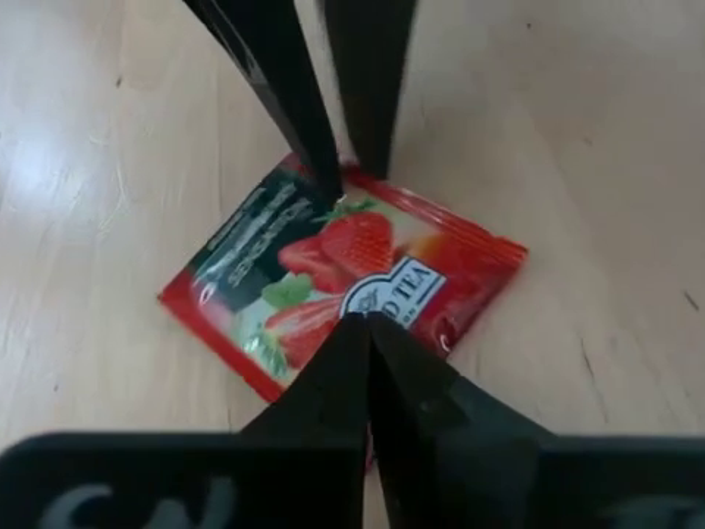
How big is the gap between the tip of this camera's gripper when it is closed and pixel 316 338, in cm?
1.2

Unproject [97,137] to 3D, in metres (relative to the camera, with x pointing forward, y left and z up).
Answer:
(0.170, 0.094, 0.047)

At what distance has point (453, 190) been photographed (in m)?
0.125

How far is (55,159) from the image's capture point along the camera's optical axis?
17.1cm

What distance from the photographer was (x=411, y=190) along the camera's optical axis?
0.420 feet

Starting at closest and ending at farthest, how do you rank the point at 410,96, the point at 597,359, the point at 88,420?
the point at 597,359 → the point at 88,420 → the point at 410,96

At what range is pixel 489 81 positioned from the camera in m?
0.138

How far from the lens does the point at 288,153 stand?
140mm

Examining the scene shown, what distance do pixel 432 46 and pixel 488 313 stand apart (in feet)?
0.289

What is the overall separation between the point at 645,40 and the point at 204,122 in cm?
13.2

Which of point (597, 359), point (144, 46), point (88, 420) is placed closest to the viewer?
point (597, 359)

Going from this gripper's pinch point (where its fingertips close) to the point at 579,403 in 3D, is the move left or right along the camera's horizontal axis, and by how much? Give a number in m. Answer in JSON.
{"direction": "right", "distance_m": 0.042}

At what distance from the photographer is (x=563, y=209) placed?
0.381ft

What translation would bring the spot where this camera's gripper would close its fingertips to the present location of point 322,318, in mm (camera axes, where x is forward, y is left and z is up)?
(3, 11, 6)

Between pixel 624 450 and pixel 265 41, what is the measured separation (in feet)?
0.354

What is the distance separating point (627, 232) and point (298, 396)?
0.085 m

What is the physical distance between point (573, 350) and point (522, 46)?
0.293 ft

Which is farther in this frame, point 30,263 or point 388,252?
point 30,263

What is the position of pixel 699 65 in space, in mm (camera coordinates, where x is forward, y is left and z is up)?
(124, -87, 50)

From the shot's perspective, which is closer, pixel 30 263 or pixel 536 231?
pixel 536 231

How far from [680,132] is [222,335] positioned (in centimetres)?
12.0

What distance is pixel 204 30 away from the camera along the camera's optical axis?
183 millimetres

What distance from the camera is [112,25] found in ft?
0.663

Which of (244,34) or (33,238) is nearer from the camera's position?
(244,34)

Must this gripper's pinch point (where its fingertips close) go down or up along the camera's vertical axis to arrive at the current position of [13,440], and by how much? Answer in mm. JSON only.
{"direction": "down", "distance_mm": 30}

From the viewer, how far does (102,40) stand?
19.8 cm

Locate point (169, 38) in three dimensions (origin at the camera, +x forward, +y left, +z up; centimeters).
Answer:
(18.7, 7.4, 9.1)
